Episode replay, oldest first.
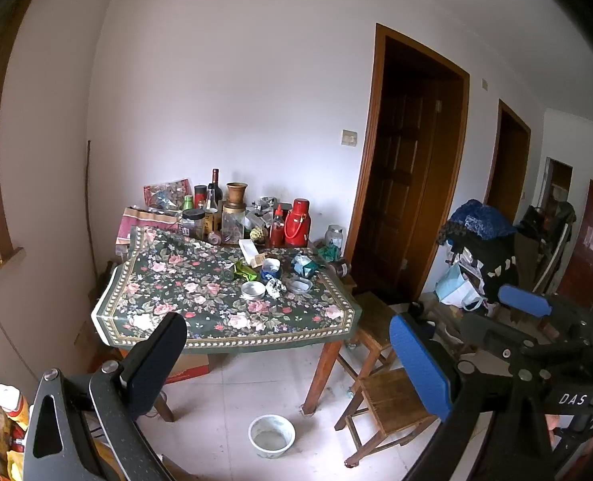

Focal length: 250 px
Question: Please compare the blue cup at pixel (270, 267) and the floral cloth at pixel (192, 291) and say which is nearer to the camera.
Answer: floral cloth

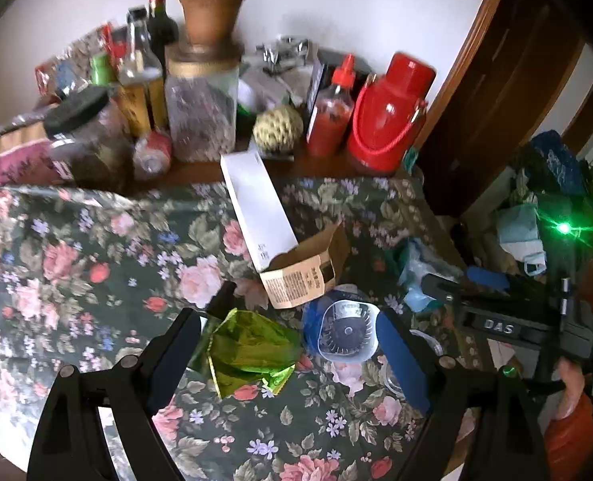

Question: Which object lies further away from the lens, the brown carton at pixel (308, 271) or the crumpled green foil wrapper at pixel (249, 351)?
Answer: brown carton

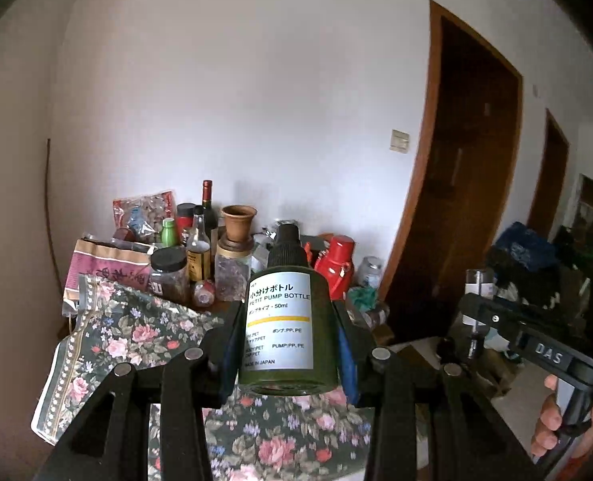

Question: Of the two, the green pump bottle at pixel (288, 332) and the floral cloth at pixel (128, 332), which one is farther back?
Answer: floral cloth

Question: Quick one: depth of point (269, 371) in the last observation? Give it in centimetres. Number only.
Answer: 7.4

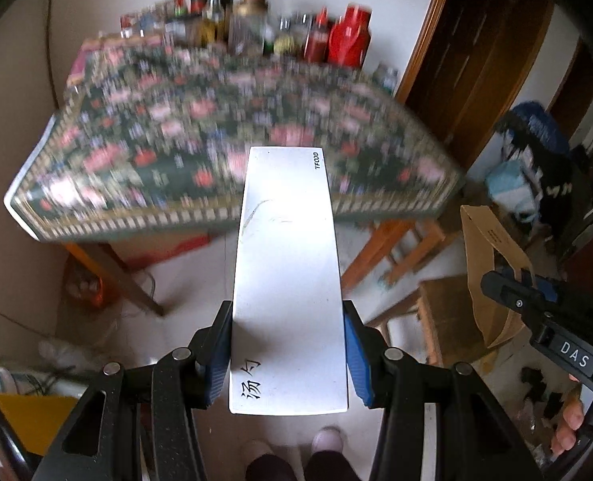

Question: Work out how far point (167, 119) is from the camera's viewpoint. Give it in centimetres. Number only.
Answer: 29.1

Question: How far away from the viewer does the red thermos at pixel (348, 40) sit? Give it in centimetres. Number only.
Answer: 44.8

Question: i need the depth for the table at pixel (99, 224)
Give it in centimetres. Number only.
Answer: 27.2

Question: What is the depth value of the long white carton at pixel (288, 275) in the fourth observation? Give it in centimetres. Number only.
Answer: 11.1

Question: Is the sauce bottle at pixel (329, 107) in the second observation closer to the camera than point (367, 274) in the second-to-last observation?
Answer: Yes

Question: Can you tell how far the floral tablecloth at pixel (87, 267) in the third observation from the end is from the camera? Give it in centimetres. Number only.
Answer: 20.8

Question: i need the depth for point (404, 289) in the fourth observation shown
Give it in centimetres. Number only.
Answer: 103.5

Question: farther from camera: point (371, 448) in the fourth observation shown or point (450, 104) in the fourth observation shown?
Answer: point (450, 104) in the fourth observation shown

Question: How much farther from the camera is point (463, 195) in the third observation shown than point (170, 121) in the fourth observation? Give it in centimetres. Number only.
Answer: 110.1

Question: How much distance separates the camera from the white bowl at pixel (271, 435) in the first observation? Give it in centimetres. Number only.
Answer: 83.8

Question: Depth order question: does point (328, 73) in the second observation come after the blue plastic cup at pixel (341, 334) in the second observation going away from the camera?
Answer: Yes

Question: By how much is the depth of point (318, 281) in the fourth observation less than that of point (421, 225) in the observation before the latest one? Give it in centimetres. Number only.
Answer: 164.0

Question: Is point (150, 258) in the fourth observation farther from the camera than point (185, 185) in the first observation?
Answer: No

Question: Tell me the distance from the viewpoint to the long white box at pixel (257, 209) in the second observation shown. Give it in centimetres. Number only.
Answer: 26.5

